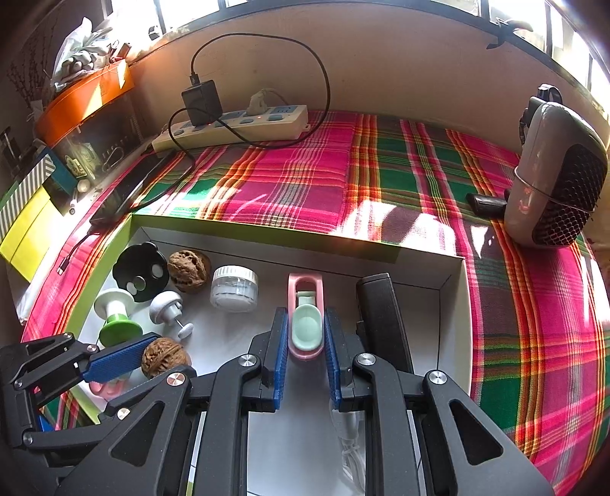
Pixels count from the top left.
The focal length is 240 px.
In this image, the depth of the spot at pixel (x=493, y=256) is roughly 14.4 centimetres.
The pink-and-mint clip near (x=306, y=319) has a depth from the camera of 10.9 centimetres.
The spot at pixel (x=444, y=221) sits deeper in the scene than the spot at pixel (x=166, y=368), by 6.9 centimetres.
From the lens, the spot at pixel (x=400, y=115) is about 30.7 centimetres away.
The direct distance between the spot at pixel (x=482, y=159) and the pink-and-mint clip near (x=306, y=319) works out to 31.6 centimetres.
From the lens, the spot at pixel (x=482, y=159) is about 23.1 centimetres away.
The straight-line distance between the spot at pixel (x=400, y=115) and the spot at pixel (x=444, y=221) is 24.5 centimetres.
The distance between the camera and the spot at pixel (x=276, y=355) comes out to 8.2 centimetres.
